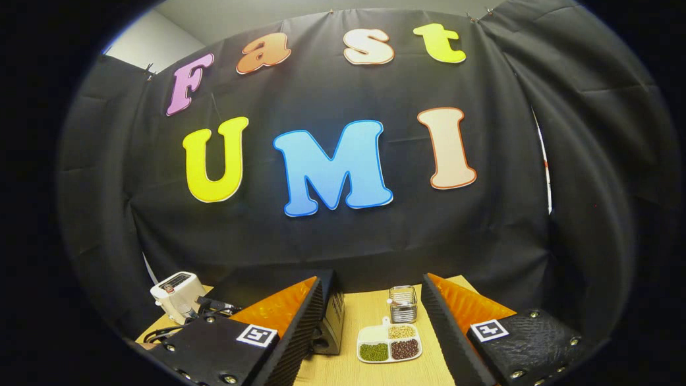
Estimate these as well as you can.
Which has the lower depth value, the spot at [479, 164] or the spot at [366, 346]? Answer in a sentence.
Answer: Of the two, the spot at [479, 164] and the spot at [366, 346], the one nearest the camera is the spot at [366, 346].
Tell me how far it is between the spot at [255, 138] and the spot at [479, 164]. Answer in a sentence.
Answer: A string stretched from the spot at [255, 138] to the spot at [479, 164] would measure 755 mm.
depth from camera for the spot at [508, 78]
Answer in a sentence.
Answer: The distance between the lens and the spot at [508, 78] is 507 mm.
